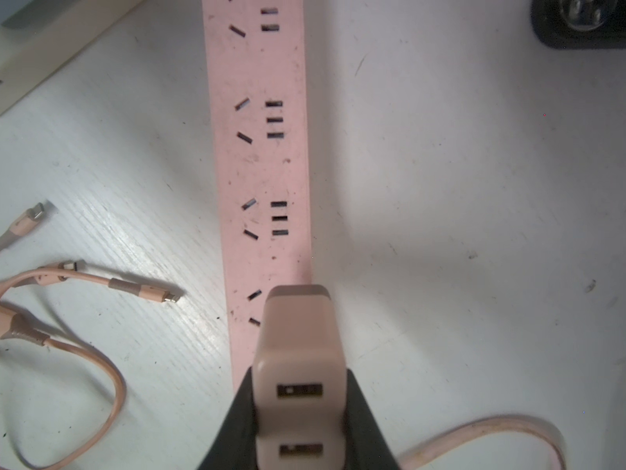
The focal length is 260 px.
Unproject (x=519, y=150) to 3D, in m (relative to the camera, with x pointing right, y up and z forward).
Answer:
(0.118, 0.045, 0.157)

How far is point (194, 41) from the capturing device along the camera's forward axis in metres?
0.137

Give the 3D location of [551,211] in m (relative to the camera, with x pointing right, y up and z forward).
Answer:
(0.141, 0.013, 0.164)

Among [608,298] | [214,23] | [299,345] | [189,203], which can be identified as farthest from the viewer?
[608,298]

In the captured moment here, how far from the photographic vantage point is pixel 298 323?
82mm

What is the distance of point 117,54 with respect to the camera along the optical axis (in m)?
0.135

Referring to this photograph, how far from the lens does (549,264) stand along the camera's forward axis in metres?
0.169

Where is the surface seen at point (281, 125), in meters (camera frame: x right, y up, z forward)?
(-0.015, 0.047, 0.120)

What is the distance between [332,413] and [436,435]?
0.515ft

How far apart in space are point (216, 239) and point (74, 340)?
11.0cm

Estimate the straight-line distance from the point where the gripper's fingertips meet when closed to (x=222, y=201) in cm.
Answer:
8.1

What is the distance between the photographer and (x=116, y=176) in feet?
0.473

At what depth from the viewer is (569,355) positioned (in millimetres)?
179

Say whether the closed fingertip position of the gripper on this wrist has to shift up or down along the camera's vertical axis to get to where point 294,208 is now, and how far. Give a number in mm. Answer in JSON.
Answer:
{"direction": "up", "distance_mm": 62}

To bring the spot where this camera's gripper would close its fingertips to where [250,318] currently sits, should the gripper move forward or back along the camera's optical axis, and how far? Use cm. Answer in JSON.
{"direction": "forward", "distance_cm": 3.6}

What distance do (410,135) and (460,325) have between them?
0.113 metres

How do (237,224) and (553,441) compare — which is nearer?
(237,224)

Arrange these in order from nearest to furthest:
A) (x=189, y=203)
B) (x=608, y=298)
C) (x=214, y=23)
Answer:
(x=214, y=23)
(x=189, y=203)
(x=608, y=298)

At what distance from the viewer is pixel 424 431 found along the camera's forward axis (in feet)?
0.593

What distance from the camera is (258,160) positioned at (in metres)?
0.121

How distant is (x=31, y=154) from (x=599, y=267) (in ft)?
1.122

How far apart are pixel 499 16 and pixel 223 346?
0.235 m

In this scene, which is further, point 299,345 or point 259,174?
point 259,174

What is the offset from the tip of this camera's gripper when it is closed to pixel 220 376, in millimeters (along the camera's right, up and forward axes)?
(-56, -34, 71)

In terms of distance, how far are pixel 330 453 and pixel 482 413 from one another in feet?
0.568

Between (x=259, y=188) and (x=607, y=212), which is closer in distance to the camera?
(x=259, y=188)

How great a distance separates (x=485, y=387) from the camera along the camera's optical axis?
0.585 feet
